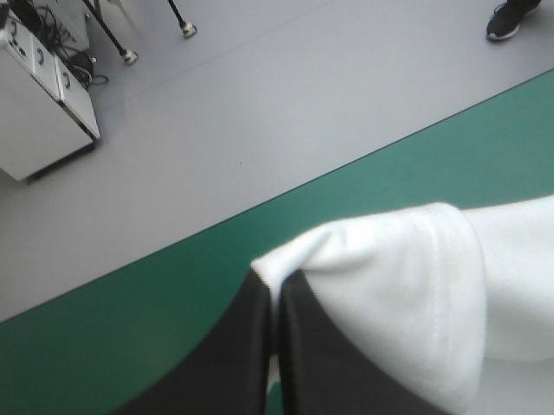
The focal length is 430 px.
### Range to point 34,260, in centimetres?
It's about 173.2 cm away.

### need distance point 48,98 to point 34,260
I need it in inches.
Looks like 26.4 in.

